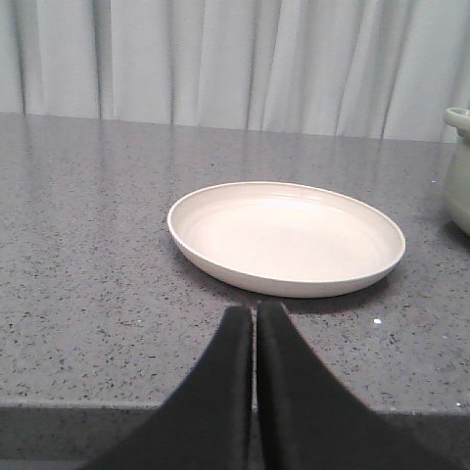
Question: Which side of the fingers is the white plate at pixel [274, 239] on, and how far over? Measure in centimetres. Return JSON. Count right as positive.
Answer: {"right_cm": 2.6}

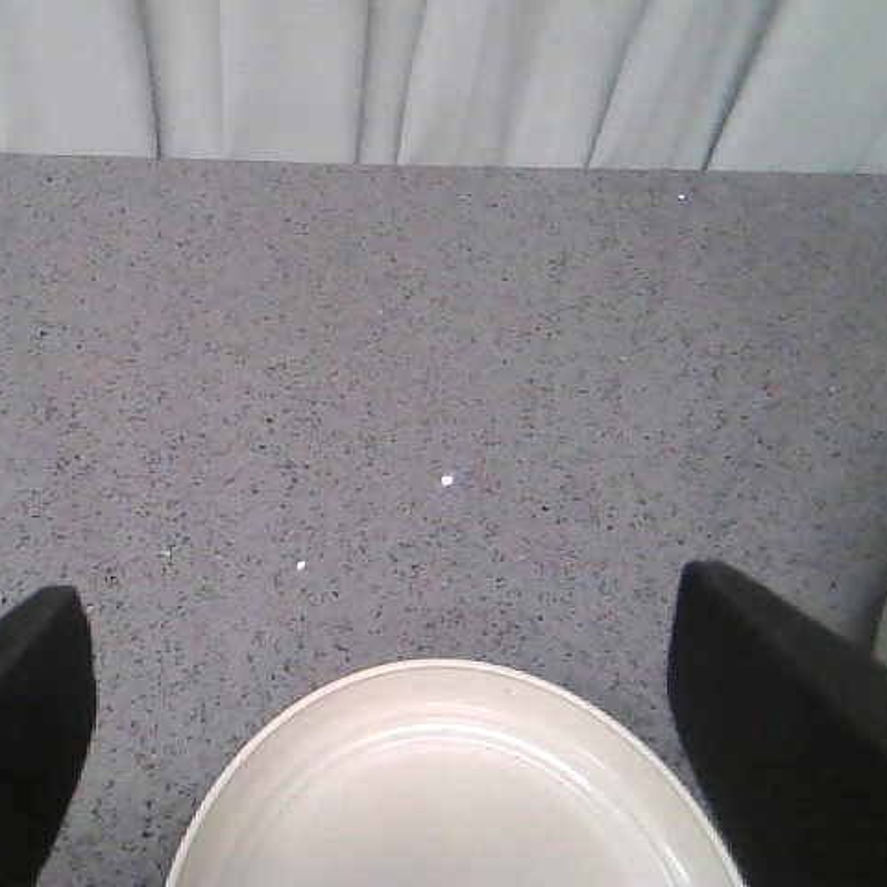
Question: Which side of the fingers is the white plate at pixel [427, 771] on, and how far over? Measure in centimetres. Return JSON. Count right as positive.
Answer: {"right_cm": 2.2}

